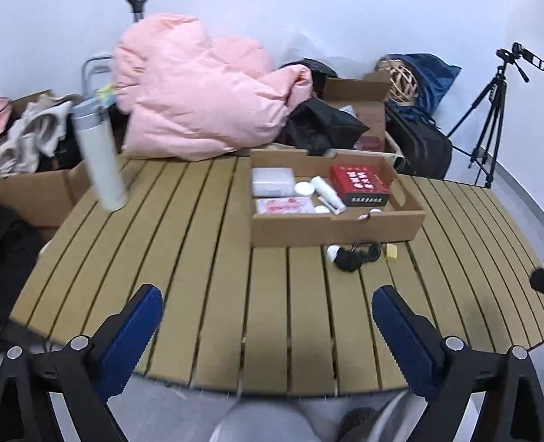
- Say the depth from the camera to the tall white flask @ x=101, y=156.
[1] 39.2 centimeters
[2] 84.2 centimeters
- 1
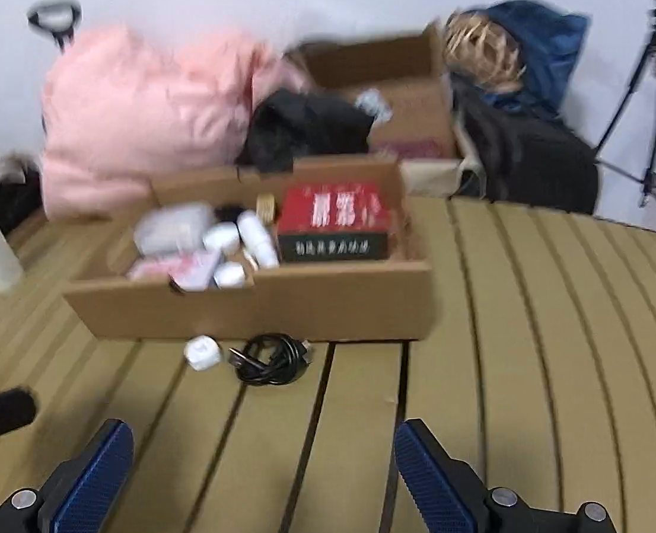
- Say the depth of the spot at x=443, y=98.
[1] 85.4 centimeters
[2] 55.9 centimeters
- 2
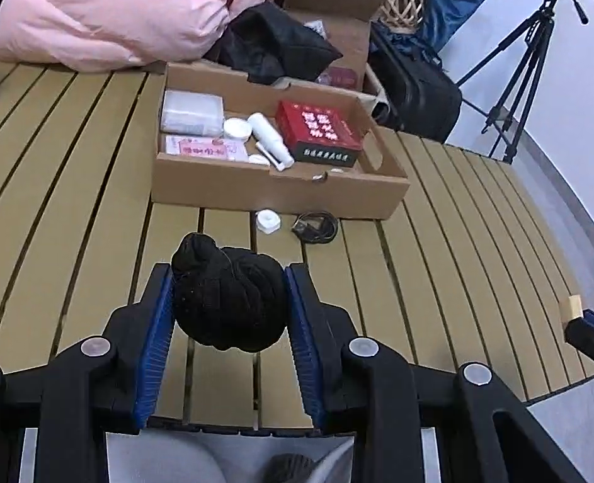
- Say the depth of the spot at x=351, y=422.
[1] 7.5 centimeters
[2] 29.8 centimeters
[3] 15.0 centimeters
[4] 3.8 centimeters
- 1
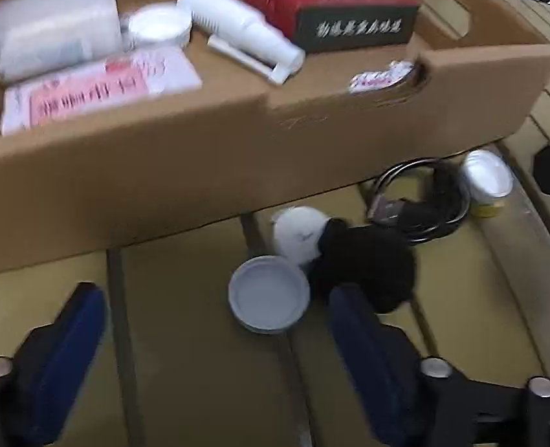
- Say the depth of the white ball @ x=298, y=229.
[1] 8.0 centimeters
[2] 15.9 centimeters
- 2
